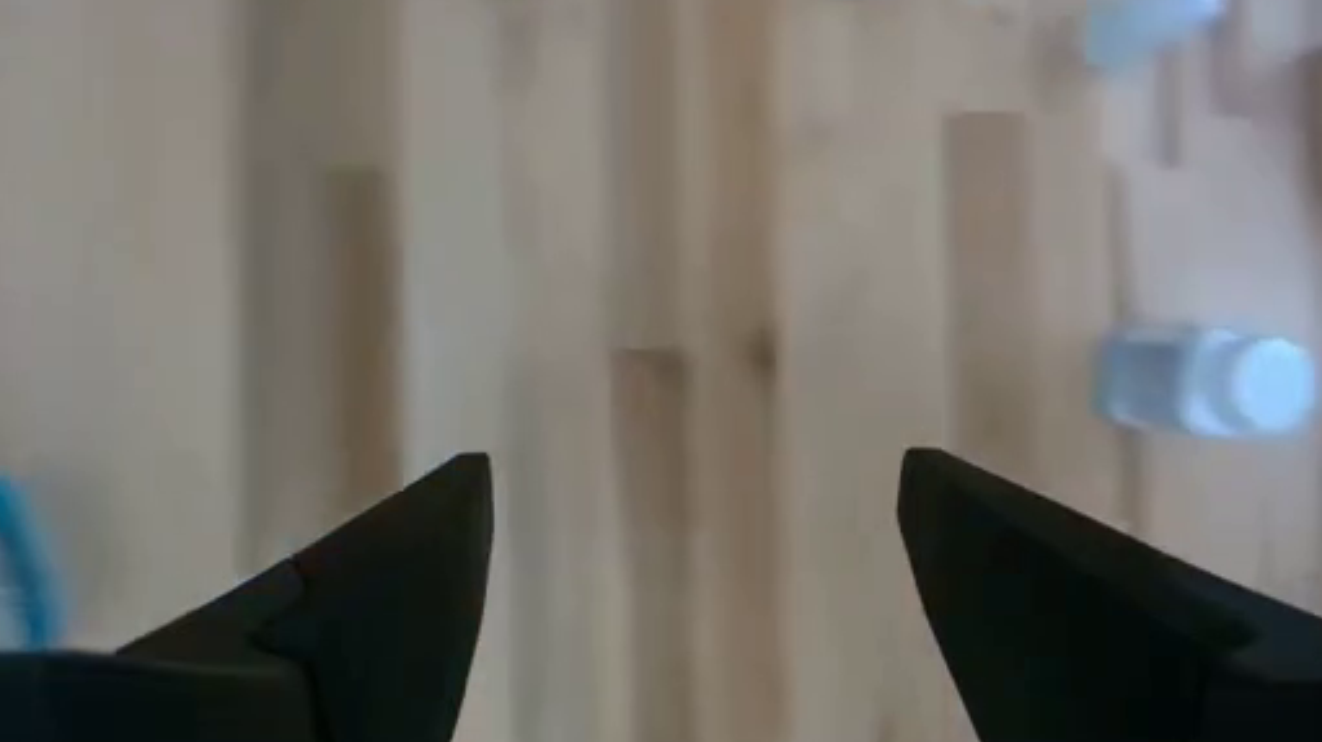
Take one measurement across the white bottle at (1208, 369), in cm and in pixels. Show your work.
Physical size: about 4.7 cm
Opposite edges: (1203, 436), (1212, 330)
Size in the image = sqrt((1212 - 1203)^2 + (436 - 330)^2) = 106 px
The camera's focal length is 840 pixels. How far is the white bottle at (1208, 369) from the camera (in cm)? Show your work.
Distance from the camera = focal length * physical size / size in the image = 840 * 4.7 / 106 = 37.2 cm
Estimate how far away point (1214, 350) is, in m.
0.360
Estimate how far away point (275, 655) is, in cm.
5.8
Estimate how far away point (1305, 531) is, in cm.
44.1
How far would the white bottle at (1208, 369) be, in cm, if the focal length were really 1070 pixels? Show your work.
Distance from the camera = focal length * physical size / size in the image = 1070 * 4.7 / 106 = 47.4 cm
